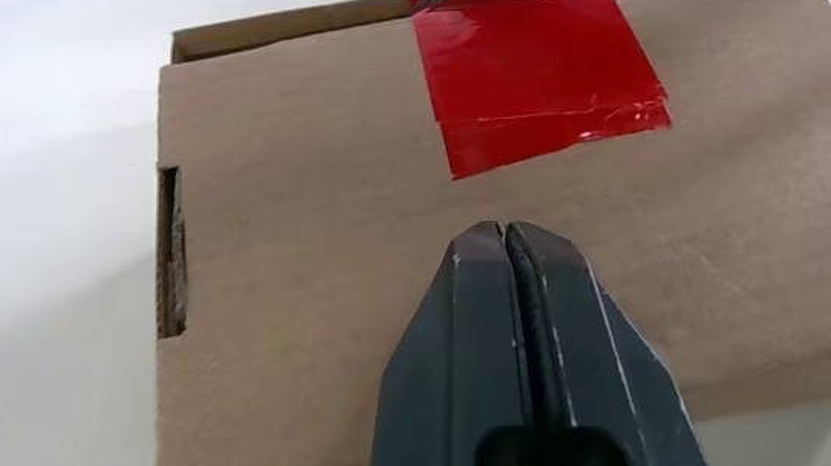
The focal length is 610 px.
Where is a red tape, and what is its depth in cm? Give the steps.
Pixel: (538, 65)
Edges: (430, 91), (637, 39)
Size in the image = √((637 - 430)² + (91 - 39)²) = 213 px
True size ≈ 4.5 cm
Distance = focal length · true size / size in the image = 610 · 4.5 / 213 = 12.9 cm
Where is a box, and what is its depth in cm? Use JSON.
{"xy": [771, 235], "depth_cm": 10.2}
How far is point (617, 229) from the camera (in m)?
0.10
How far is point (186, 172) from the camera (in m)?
0.12
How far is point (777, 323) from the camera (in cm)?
9.4
